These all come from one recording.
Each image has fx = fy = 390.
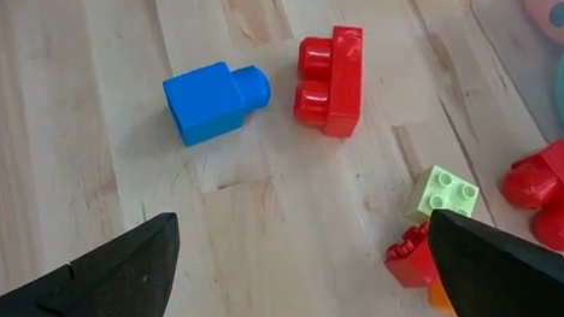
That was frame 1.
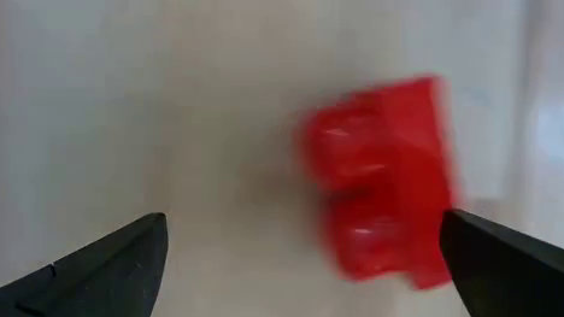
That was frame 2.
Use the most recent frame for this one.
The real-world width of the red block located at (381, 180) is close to 1.7 inches.
